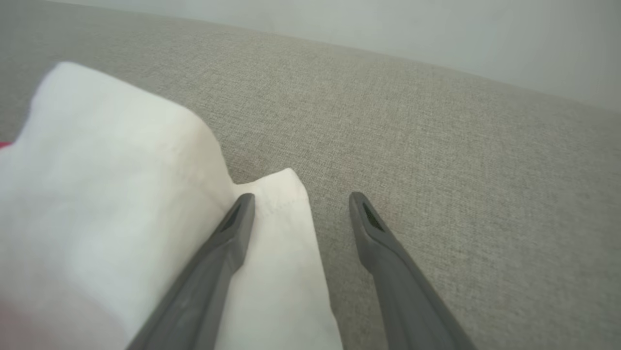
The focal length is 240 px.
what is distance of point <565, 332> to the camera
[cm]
approximately 8.5 cm

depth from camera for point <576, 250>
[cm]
approximately 10.1 cm

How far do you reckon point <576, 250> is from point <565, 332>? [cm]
approximately 3.8 cm

